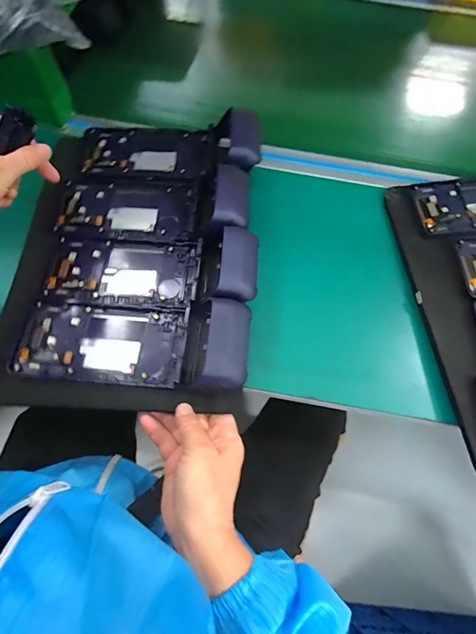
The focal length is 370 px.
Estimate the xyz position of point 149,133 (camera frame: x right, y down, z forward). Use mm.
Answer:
(-118, -244, 493)

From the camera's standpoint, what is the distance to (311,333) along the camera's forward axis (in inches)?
16.11

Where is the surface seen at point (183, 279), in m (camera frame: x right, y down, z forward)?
(-0.059, -0.040, 0.396)

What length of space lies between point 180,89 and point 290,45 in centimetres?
33.0

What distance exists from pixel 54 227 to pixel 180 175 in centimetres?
16.0

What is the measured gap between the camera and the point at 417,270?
41.9cm

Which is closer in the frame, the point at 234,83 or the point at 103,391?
the point at 103,391

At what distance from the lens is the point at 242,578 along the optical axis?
0.257 m

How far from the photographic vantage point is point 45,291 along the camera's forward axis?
1.259 feet

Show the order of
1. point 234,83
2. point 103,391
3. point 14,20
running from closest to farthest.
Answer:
point 103,391 < point 14,20 < point 234,83

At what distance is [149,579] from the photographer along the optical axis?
8.47 inches

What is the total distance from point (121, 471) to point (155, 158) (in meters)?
0.382

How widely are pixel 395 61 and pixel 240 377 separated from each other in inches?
30.78

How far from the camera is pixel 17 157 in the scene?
0.336 metres

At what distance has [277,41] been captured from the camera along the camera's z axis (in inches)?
30.05

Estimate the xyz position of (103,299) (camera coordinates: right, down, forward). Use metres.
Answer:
(-0.139, -0.018, 0.385)

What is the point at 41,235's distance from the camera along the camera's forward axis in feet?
1.393

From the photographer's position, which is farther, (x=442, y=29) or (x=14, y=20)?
(x=442, y=29)

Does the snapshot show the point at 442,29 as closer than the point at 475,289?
No

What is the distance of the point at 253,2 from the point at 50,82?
0.536 meters

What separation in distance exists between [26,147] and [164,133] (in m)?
0.195

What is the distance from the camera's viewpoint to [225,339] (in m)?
0.317

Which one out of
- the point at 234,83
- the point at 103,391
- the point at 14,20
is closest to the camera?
the point at 103,391
